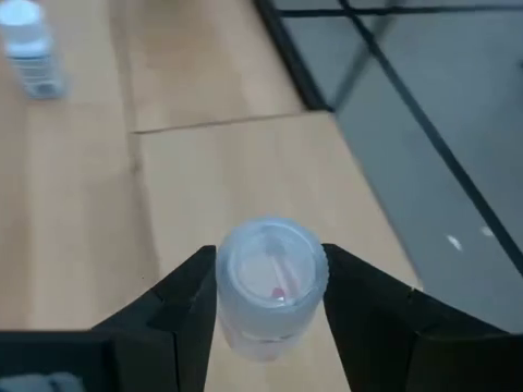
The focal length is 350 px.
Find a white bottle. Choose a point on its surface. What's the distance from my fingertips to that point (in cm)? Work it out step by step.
Where the fingertips would meet: pixel (266, 257), depth: about 10.9 cm
White bottle: pixel (16, 15), depth: about 31.0 cm
Ahead = object depth - fingertip depth = 31.0 - 10.9 = 20.1 cm
Right of the fingertips: about -20.2 cm
Down from the fingertips: about -18.0 cm
Straight-line distance = sqrt(ahead^2 + right^2 + down^2) = sqrt(20.1^2 + (-20.2)^2 + (-18.0)^2) = 33.7 cm
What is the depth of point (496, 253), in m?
1.372
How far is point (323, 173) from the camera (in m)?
0.317
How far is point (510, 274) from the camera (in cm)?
132.9
